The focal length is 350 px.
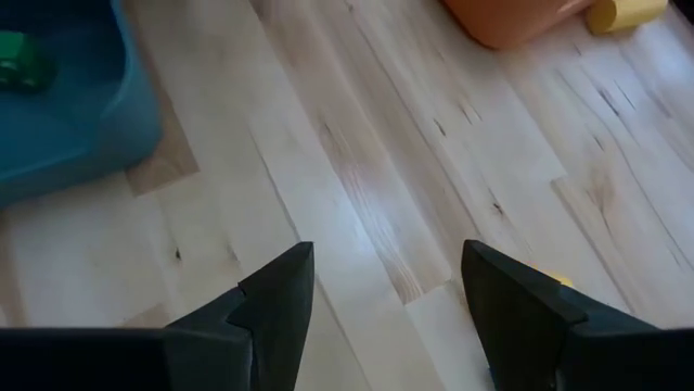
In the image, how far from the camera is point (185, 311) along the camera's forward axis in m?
0.225

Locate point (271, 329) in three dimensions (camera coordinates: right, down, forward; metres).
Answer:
(-0.016, 0.026, 0.068)

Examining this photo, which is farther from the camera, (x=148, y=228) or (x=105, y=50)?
(x=105, y=50)

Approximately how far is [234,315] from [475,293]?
6.3cm

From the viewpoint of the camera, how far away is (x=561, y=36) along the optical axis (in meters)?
0.333

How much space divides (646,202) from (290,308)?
0.339 metres

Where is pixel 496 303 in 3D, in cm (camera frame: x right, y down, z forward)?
(3.4, 2.5, 8.3)

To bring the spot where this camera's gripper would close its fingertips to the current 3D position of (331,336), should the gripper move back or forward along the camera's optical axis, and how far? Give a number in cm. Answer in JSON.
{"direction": "forward", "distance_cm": 12.4}

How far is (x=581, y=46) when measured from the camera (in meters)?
0.333

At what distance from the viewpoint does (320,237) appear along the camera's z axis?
0.250 m

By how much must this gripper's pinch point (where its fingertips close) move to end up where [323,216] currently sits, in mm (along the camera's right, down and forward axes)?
(-31, -5, 145)

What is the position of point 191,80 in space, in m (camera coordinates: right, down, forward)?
(-0.124, -0.090, 0.268)

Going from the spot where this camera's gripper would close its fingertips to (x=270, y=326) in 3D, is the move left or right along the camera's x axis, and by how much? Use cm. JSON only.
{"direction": "left", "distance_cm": 2.6}

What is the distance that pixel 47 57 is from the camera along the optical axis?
24.3 centimetres

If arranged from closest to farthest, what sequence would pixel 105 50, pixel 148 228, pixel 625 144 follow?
1. pixel 148 228
2. pixel 105 50
3. pixel 625 144

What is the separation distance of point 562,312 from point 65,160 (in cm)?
23.4

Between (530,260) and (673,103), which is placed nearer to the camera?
(530,260)

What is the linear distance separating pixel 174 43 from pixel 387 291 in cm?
25.0

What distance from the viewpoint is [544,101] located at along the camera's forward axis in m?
0.308

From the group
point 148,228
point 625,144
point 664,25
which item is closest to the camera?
point 148,228

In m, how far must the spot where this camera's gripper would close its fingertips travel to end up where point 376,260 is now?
0.144

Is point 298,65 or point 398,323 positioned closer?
point 398,323

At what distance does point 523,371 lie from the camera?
73mm

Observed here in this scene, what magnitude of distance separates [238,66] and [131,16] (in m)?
0.094

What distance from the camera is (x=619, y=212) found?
28.8 cm

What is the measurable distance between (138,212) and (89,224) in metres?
0.031

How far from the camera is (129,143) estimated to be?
0.211 m
